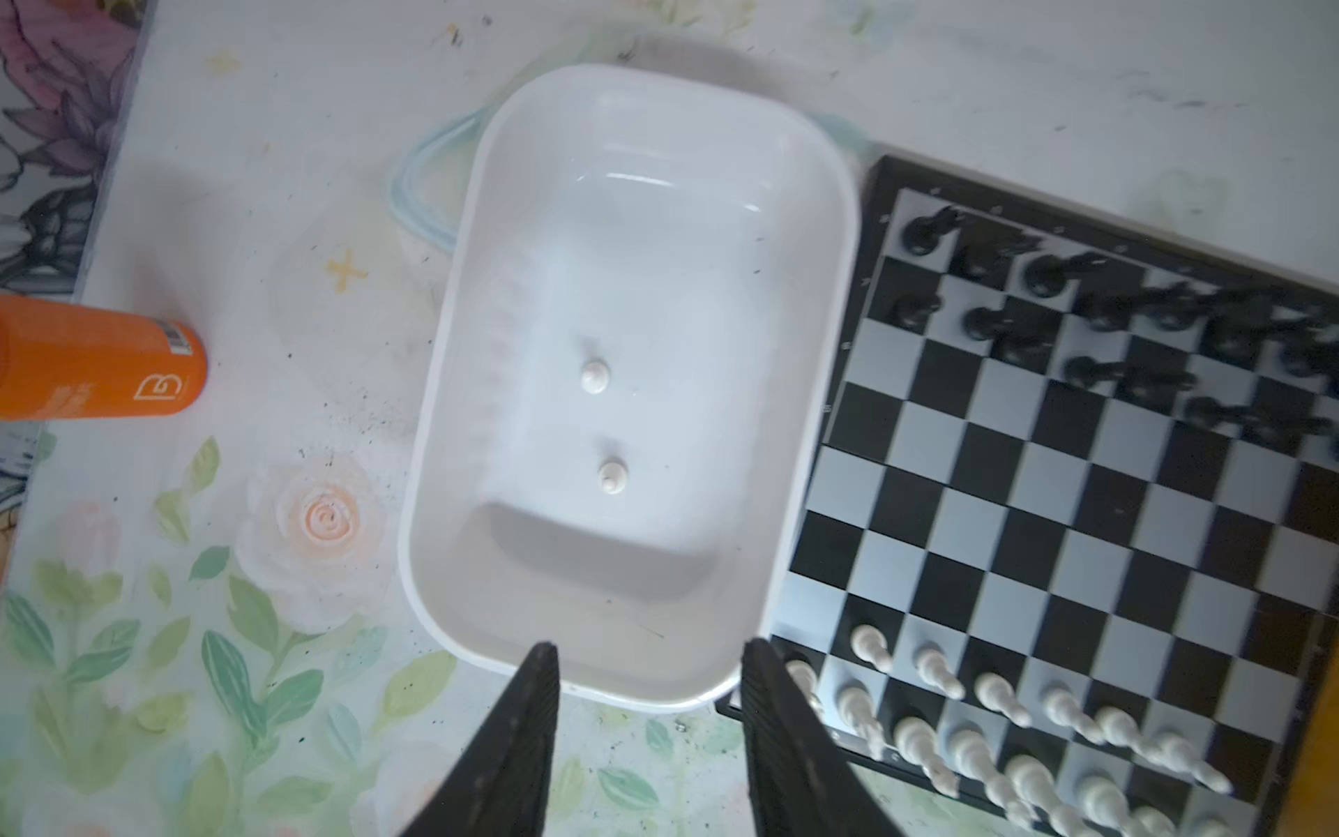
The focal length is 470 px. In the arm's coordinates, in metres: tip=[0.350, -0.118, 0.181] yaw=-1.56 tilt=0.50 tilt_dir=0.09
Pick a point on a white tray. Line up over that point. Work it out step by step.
White tray: pixel (464, 405)
Spot straight below the gripper: (662, 513)
Gap right in the picture ≈ -0.094 m
Gap up in the picture ≈ 0.055 m
Picture right, in the arm's axes = (cos(yaw), sin(yaw)) = (cos(-1.56), sin(-1.56)) = (0.011, -1.000)
Picture up, in the arm's axes = (-sin(yaw), cos(yaw)) = (1.000, 0.011)
Move = gap right * picture right + gap up * picture up = -0.094 * (0.011, -1.000) + 0.055 * (1.000, 0.011) = (0.054, 0.095) m
Goal = tip + move = (0.350, -0.118) + (0.054, 0.095) = (0.404, -0.023) m
Length of the move = sqrt(0.054^2 + 0.095^2) = 0.109 m
Lined up already (within 0.02 m)? 0.109 >= 0.02, so no
